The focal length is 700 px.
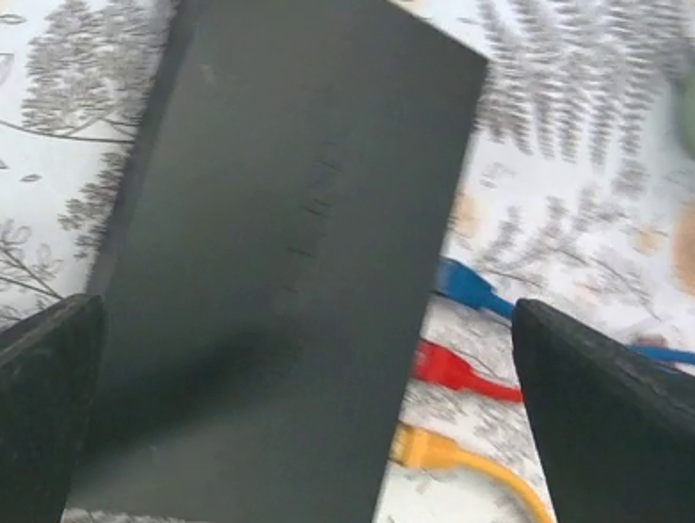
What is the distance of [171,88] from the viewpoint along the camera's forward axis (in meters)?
0.175

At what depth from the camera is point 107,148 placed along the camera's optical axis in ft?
0.624

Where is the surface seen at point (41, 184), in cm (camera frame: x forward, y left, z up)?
(18.2, 8.2, 2.1)

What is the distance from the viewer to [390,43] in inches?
8.19

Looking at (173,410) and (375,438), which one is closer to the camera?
(173,410)

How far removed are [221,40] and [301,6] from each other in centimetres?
2.7

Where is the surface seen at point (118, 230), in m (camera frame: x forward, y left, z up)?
(0.176, 0.059, 0.008)

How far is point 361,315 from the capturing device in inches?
8.21

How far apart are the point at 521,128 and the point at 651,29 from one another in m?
0.094

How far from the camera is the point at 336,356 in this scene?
20.5cm

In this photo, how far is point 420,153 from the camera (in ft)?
0.711

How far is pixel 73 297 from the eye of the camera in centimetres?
14.4

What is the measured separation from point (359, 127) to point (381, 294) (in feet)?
0.165

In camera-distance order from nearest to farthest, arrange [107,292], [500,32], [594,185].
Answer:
1. [107,292]
2. [500,32]
3. [594,185]

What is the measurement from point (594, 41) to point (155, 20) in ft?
0.618

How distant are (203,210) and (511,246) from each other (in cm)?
13.7

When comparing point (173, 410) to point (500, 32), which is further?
point (500, 32)

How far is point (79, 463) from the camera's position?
6.59 inches

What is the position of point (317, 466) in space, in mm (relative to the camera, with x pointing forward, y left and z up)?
(203, 9, -59)

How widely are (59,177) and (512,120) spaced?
169 mm

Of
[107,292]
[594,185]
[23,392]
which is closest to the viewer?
[23,392]

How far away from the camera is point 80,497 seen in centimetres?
16.9

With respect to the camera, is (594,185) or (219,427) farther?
(594,185)
